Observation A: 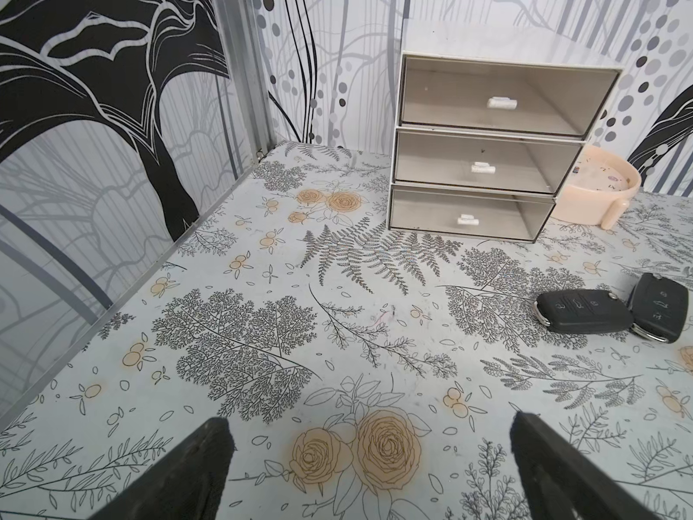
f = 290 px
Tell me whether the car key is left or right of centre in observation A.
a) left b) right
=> b)
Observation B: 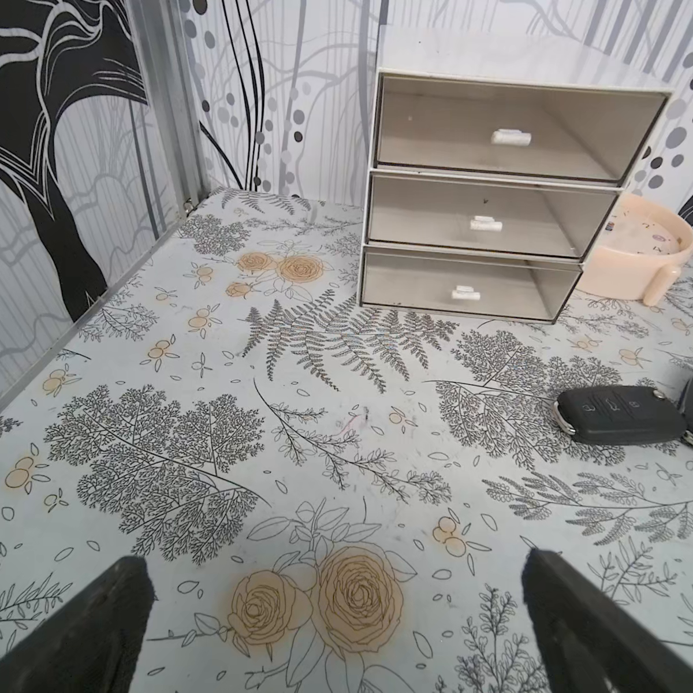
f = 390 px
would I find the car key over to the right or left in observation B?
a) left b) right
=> b)
